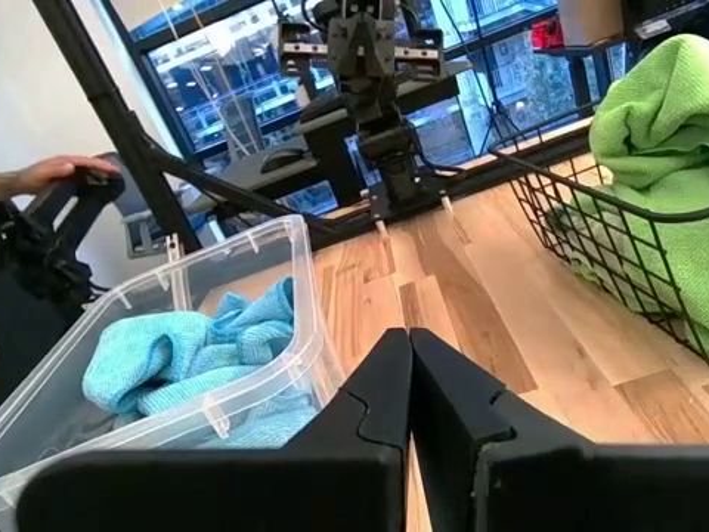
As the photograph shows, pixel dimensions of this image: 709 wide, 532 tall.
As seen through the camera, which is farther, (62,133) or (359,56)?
(62,133)

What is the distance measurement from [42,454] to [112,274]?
11.191 ft

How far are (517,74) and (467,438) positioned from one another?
372.7 cm

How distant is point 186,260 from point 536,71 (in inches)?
137.63

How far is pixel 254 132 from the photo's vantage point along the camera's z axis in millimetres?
3667

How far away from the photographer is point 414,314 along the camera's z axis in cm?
48.9

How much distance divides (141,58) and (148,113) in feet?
1.33

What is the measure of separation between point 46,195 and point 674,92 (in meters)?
0.87

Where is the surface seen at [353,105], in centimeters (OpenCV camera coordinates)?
(0.0, -21.8, 64.8)

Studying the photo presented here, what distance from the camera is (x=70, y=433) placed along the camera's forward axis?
29.5cm

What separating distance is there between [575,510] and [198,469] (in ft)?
0.10

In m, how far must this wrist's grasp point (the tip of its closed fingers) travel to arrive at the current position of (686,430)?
0.25

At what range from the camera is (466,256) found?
0.56 m

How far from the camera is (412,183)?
0.74m

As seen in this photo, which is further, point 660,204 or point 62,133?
point 62,133

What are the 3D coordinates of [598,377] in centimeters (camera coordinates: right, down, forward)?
(16.9, 7.7, 32.4)

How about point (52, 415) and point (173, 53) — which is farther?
point (173, 53)

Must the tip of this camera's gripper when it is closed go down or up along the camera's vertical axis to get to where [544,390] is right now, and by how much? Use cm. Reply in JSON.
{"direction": "down", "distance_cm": 7.0}

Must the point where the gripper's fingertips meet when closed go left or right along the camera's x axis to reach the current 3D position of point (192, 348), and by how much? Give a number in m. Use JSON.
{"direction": "left", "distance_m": 0.111}

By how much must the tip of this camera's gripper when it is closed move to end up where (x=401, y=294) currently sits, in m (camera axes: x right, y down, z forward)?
(0.039, 0.014, 0.426)

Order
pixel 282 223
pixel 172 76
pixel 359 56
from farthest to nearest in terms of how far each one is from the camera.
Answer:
pixel 172 76 > pixel 359 56 > pixel 282 223

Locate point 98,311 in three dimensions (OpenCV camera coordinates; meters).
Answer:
(-0.207, 0.036, 0.392)

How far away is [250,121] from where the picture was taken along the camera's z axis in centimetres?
364.1

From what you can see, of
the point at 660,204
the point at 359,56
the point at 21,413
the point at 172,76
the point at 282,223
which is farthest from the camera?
the point at 172,76

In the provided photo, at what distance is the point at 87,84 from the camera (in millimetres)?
675

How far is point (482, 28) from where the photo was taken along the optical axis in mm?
3275

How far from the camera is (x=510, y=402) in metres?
0.07
